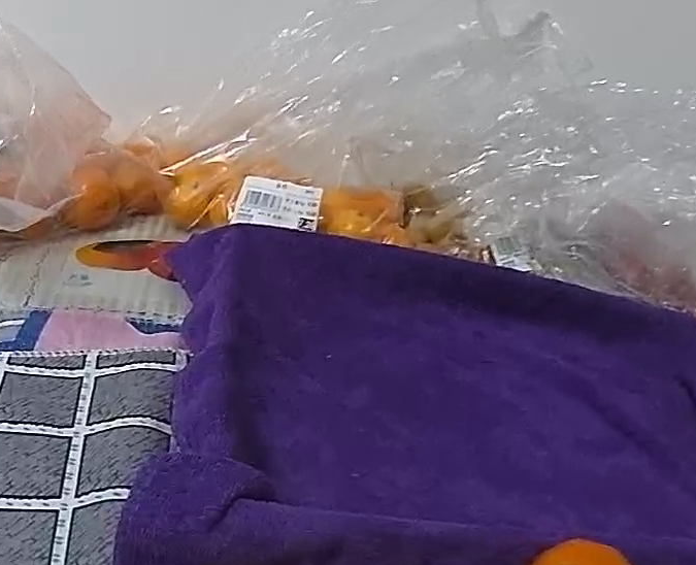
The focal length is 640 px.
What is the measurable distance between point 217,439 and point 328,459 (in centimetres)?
6.3

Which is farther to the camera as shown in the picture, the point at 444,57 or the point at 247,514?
the point at 444,57

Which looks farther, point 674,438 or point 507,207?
point 507,207

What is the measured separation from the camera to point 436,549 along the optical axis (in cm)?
18.7

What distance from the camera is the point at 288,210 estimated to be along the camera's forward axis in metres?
0.399

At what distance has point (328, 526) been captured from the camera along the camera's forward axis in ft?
0.586

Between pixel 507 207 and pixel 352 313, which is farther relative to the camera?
pixel 507 207

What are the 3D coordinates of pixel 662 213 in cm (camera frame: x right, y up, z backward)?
(21.2, 5.8, -39.5)

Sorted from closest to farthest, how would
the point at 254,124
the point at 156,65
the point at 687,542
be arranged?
1. the point at 687,542
2. the point at 254,124
3. the point at 156,65

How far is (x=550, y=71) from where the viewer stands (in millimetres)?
455

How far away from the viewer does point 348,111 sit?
41.4 centimetres

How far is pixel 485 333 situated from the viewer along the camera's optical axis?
0.369m

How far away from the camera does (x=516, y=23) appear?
1.544ft

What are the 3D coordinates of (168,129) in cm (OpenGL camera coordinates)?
(-11.8, 11.0, -41.8)

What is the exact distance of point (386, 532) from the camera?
0.183m

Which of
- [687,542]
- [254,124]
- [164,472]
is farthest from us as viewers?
[254,124]

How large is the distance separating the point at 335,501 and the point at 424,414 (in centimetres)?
7.7

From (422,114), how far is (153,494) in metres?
0.331

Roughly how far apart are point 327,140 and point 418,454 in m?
0.228

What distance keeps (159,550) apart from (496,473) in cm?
15.8

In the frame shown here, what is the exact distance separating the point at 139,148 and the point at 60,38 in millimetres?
115

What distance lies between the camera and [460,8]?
14.91 inches

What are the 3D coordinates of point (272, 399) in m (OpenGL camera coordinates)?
(-0.032, -0.050, -0.267)
